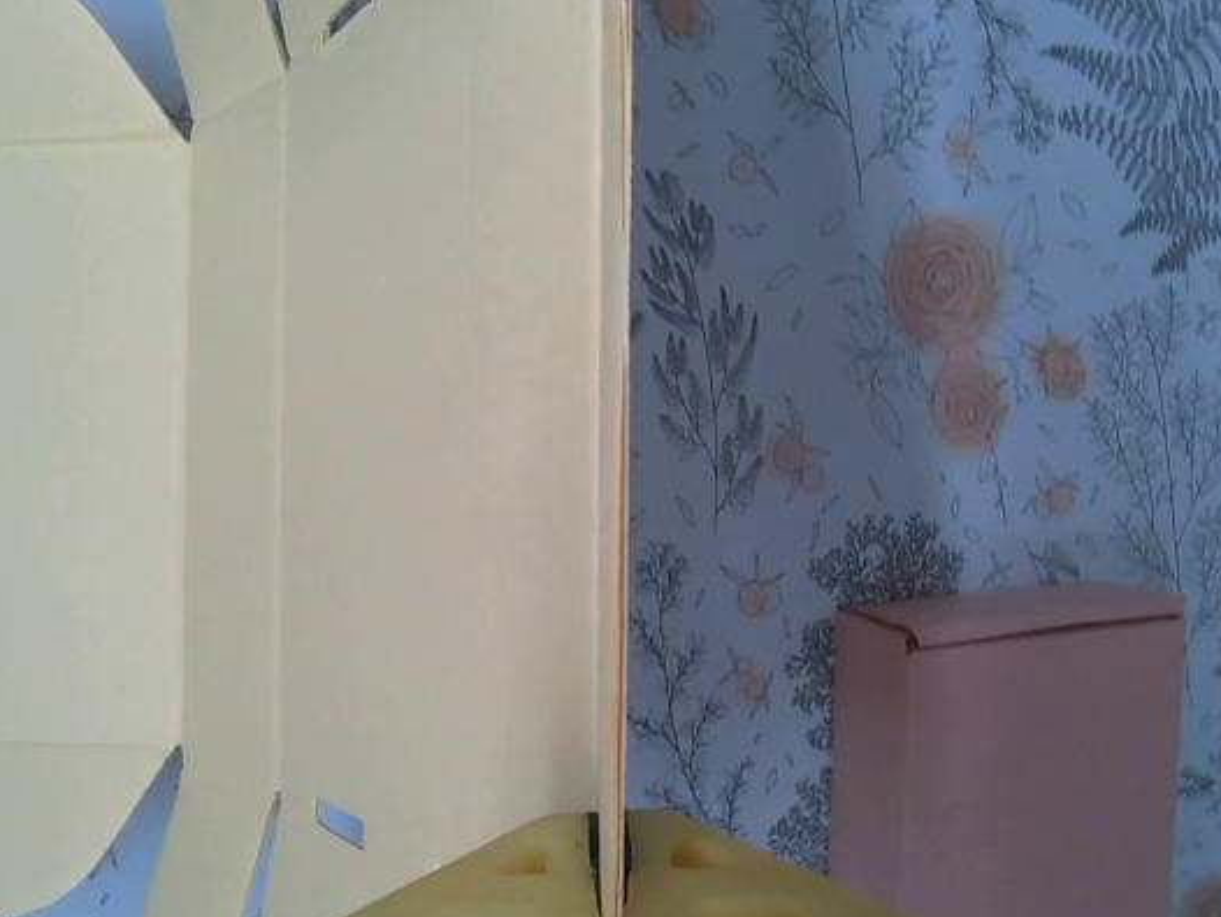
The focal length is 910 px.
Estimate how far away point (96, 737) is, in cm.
20.9
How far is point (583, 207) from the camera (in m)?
0.108
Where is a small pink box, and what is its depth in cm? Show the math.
Position in the image: (1003, 785)
Endpoints: (834, 815), (1173, 822)
Span in pixels = sqrt((1173 - 834)**2 + (822 - 815)**2) = 339 px
Real span ~ 11.0 cm
Depth = focal length * real span / span in pixels = 910 * 11.0 / 339 = 29.5 cm
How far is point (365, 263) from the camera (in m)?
0.153
